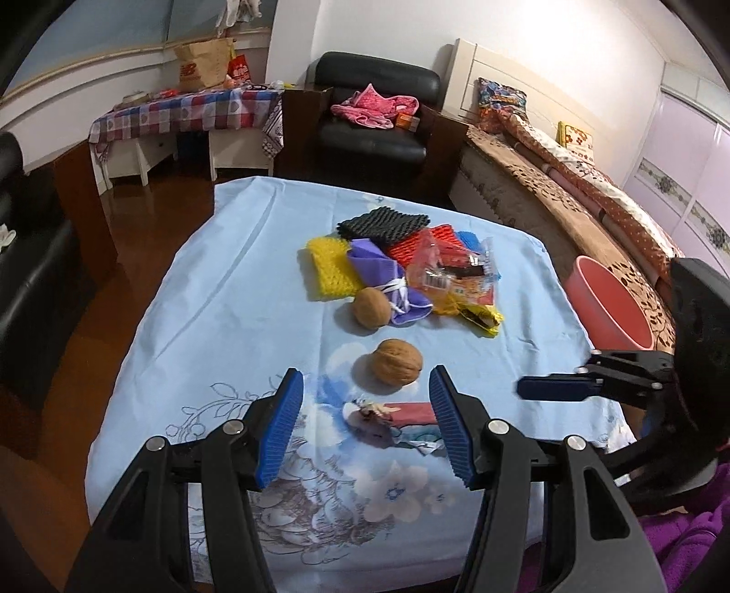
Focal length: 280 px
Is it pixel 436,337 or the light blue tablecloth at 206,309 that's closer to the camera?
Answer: The light blue tablecloth at 206,309 is in front.
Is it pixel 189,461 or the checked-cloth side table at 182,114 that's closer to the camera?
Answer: Pixel 189,461 is in front.
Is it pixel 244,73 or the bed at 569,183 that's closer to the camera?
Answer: The bed at 569,183 is in front.
